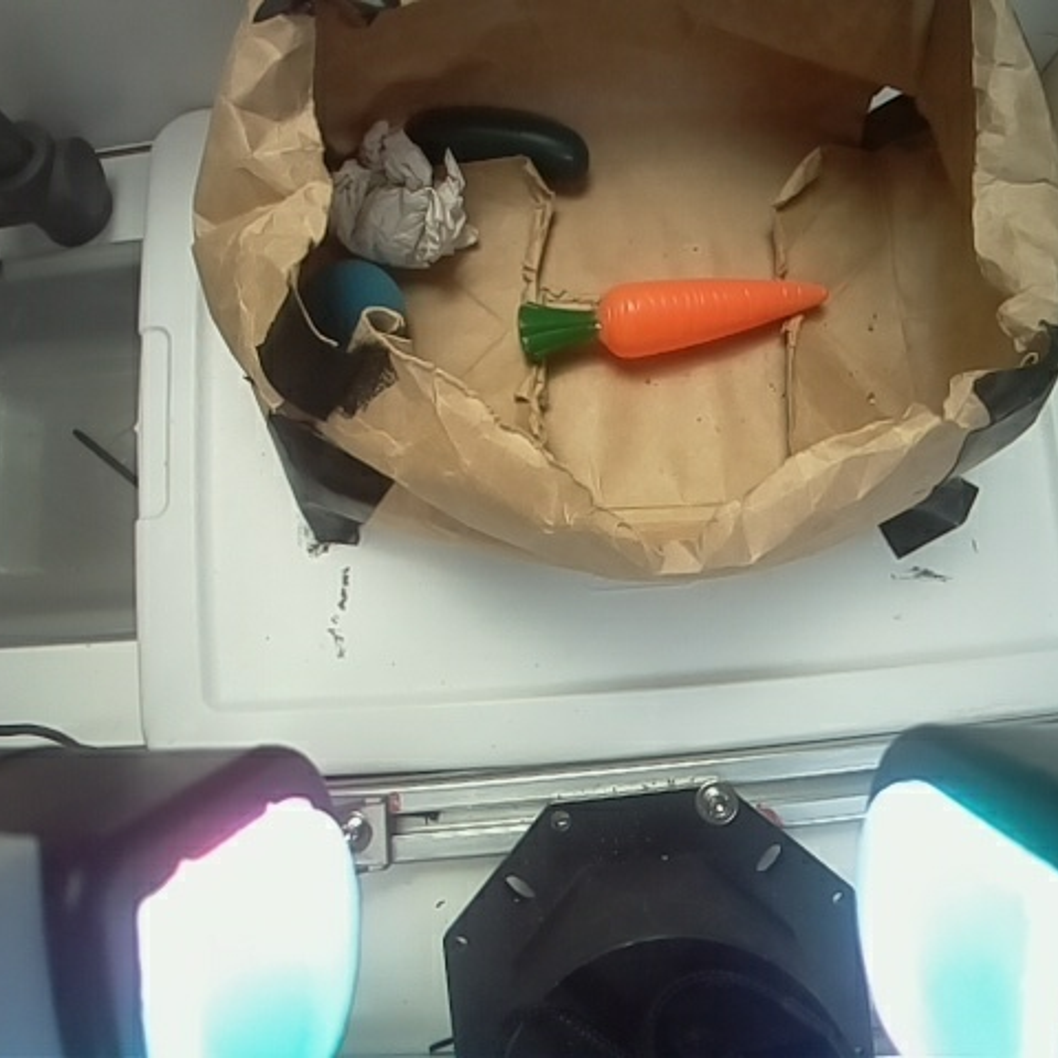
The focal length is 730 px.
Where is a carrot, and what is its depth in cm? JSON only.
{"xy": [693, 316], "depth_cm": 28.7}
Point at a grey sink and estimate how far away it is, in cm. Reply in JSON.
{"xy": [14, 439], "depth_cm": 31.8}
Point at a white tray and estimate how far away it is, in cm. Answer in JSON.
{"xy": [629, 640], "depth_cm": 29.6}
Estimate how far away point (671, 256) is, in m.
0.312
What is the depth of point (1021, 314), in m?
0.188
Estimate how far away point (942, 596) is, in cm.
29.5
